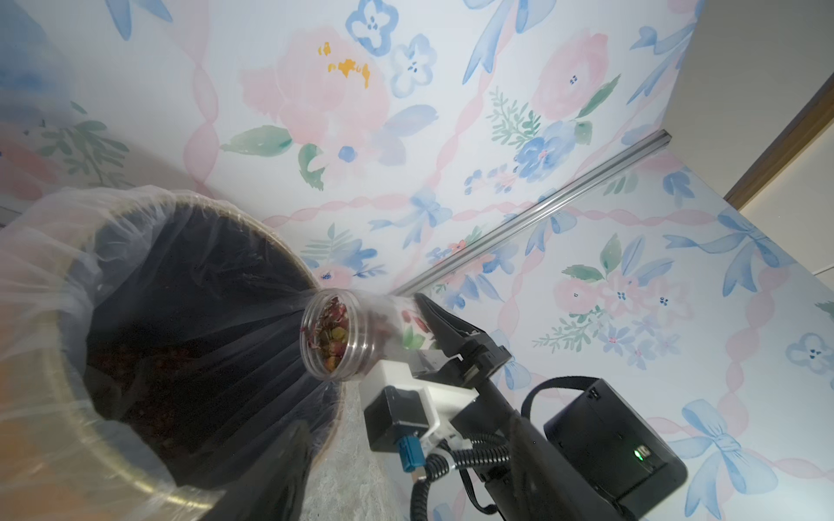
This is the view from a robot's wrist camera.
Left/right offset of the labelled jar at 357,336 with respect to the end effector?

Close to 3.8 cm to the left.

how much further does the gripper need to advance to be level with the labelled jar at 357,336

Approximately 9.9 cm.

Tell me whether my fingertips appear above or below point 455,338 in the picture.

In the picture, the fingertips are below point 455,338.

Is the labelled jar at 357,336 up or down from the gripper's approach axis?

It's down in the gripper's frame.

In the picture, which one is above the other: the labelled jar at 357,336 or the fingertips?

The labelled jar at 357,336 appears above the fingertips in the picture.

